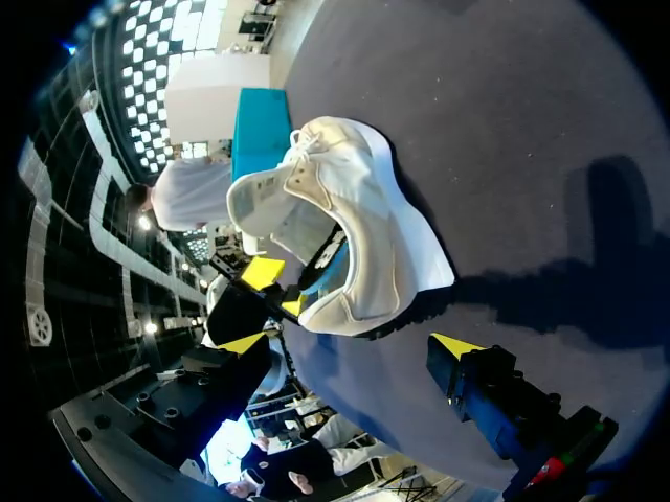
How much extra distance from the camera does the spot at pixel [185, 316] have compared with the spot at pixel [362, 166], in centimeters? Answer: By about 570.7 centimetres.
How much extra distance from the camera does the spot at pixel [228, 319] have compared with the spot at pixel [525, 315], in centimeters? Answer: By about 10.8 centimetres.
How much extra distance from the camera does the spot at pixel [193, 244] have compared with the spot at pixel [315, 277], in centimeters? Answer: By about 607.7 centimetres.
How much extra distance from the camera does the spot at pixel [352, 354] have compared with the shoe located at [366, 220], in centimeters? Answer: By about 19.7 centimetres.
Tell me the distance between the shoe located at [366, 220] and the spot at pixel [315, 277]. Report lengths in centimeters. Answer: Estimated: 5.9 centimetres.
